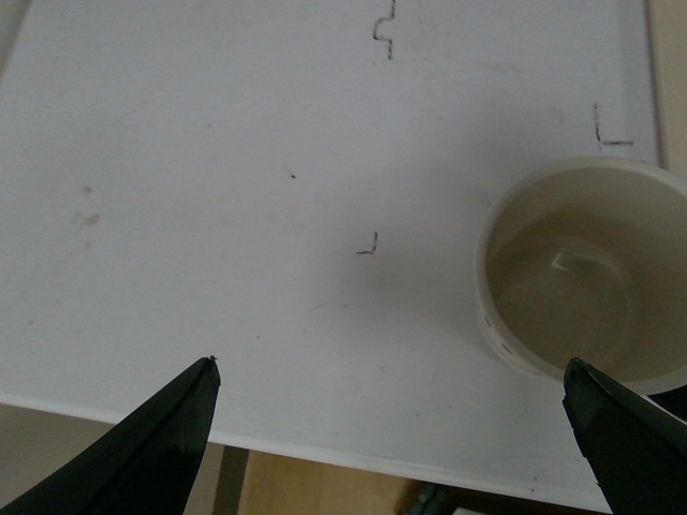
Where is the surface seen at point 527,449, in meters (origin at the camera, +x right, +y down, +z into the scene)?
(0.096, 0.096, 0.221)

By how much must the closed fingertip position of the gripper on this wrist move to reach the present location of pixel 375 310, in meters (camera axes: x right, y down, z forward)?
(0.011, 0.007, 0.158)

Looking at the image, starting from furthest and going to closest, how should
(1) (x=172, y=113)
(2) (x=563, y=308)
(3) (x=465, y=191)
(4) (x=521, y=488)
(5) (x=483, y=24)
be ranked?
1. (1) (x=172, y=113)
2. (5) (x=483, y=24)
3. (3) (x=465, y=191)
4. (2) (x=563, y=308)
5. (4) (x=521, y=488)

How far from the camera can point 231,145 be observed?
322 millimetres

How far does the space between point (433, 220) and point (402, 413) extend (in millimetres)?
118

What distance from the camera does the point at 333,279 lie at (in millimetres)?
271

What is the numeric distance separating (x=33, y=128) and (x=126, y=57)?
0.103 meters

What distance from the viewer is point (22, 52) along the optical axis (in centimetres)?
41.5

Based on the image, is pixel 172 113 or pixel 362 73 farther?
pixel 172 113

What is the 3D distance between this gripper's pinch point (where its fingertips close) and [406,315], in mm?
156

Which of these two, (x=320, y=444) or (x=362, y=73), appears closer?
(x=320, y=444)

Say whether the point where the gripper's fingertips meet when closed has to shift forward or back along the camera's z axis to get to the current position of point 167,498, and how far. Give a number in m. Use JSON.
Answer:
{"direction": "back", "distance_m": 0.023}

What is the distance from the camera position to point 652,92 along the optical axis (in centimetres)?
26.4

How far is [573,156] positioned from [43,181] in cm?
40.1

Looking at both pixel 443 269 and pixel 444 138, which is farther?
pixel 444 138

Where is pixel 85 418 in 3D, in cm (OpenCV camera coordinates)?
(-17.2, 10.4, 28.3)

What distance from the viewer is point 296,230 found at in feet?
0.944

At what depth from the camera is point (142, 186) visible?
0.328 metres

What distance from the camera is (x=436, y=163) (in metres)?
0.282

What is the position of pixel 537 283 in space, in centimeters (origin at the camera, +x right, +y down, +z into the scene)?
(11.0, 1.1, 24.1)

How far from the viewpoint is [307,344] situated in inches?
10.33

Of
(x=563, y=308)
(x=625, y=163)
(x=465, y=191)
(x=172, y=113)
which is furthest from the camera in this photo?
(x=172, y=113)

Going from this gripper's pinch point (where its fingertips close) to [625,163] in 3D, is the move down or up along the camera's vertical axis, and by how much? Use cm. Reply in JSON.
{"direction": "up", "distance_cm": 6.2}

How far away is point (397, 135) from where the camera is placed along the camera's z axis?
0.966ft

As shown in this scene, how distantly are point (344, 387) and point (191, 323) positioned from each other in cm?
11.1

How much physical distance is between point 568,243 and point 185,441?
0.229 meters

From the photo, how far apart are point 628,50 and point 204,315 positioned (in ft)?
1.070
